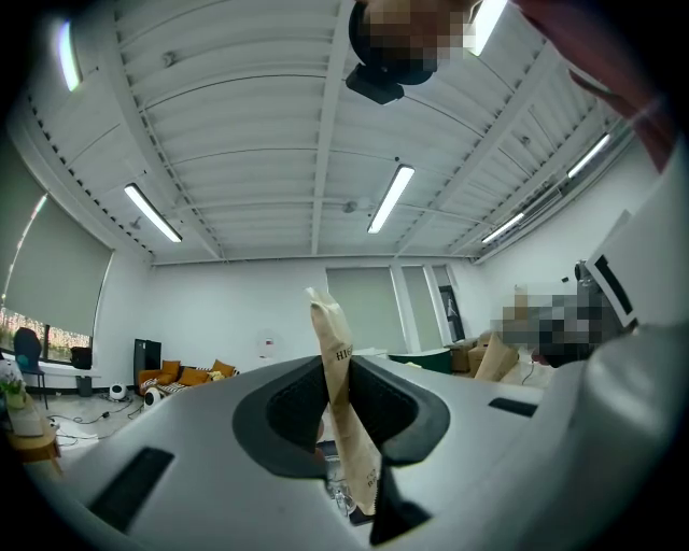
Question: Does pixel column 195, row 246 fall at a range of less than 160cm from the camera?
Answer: No.

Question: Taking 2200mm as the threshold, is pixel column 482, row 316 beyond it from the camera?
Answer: Yes.

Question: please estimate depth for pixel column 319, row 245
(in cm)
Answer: The camera is 320.7cm from pixel column 319, row 245.

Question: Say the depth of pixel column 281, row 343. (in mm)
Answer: I'd say 2568mm.

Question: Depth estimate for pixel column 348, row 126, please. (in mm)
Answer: Looks like 1240mm.

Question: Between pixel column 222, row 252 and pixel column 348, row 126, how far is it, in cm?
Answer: Roughly 295.8cm in a straight line.

